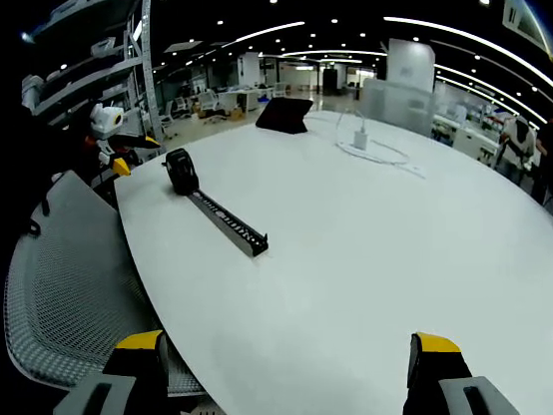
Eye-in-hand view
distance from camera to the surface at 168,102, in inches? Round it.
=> It's roughly 168 inches from the lens.
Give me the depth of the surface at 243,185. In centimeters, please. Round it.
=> I'd say 41 centimeters.
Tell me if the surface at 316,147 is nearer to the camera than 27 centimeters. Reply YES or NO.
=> NO
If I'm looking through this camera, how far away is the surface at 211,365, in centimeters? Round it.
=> Its depth is about 15 centimeters.
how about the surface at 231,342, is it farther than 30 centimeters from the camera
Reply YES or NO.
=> NO
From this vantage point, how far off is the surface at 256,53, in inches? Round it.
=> Roughly 193 inches from the viewpoint.
